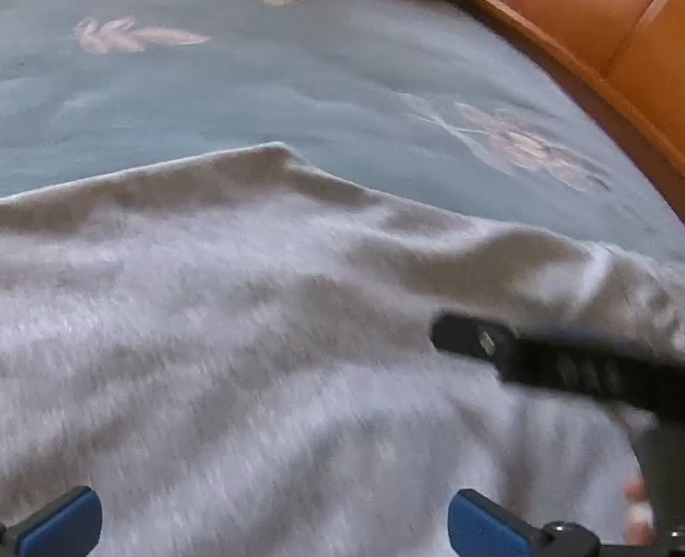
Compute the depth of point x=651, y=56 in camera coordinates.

70.1 cm

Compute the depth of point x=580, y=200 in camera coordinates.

49.2 cm

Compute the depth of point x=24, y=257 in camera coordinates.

19.3 cm

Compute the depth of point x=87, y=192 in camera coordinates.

22.7 cm

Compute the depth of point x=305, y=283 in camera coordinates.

23.7 cm

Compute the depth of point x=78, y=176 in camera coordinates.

25.2 cm

